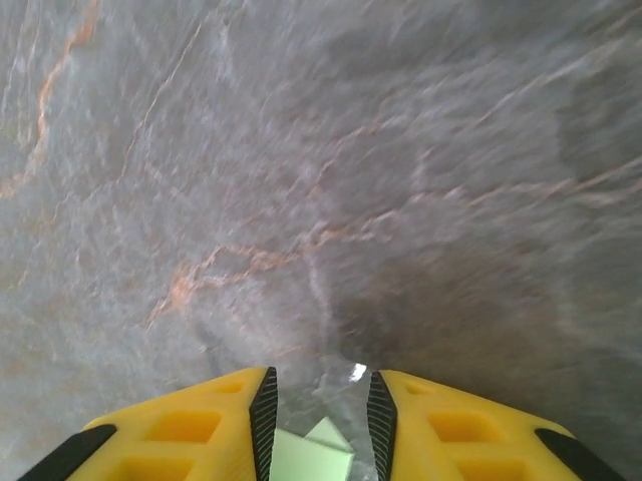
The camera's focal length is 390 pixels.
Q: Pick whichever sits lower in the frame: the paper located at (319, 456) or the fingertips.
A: the paper located at (319, 456)
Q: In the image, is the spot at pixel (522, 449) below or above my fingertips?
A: below
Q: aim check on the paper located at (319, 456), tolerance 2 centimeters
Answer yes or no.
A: no
